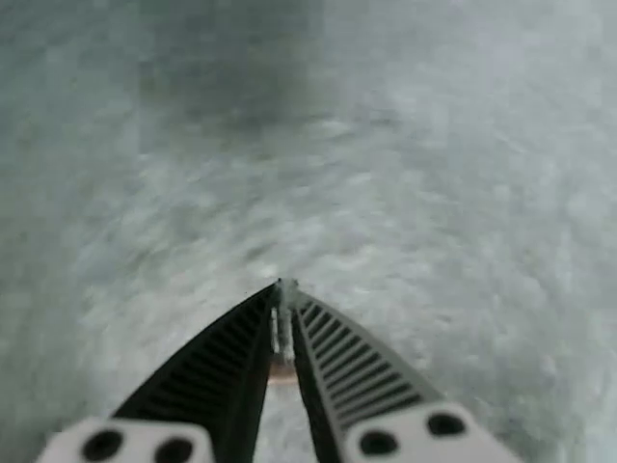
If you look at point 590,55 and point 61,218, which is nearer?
point 61,218

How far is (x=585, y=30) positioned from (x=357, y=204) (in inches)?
5.39

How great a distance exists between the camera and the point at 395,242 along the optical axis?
18.8 cm

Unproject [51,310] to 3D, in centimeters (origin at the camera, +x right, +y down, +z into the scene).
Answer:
(-9.2, 2.9, 15.7)

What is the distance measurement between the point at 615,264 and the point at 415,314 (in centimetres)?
11.3

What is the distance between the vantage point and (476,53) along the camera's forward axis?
0.616 ft

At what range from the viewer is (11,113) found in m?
0.146

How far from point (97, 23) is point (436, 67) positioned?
0.131 m

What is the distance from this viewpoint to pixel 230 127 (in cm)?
16.5

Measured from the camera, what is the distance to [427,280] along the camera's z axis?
0.639 feet

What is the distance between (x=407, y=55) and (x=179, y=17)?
3.54 inches

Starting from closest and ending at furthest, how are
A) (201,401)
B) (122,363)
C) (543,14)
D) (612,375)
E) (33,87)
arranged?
(201,401) < (33,87) < (122,363) < (543,14) < (612,375)

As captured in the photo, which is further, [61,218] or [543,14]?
[543,14]

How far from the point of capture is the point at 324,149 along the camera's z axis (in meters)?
0.175

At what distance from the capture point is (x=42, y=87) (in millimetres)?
147

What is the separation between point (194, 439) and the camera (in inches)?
2.77

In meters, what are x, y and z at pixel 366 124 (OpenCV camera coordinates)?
(0.024, -0.043, 0.179)

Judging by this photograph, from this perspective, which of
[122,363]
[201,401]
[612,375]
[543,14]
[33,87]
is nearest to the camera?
[201,401]

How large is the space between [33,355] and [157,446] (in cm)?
11.8

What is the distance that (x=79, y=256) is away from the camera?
0.513ft

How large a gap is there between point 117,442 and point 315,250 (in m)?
0.116

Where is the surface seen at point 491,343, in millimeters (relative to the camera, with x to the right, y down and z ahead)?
(87, 54, 208)
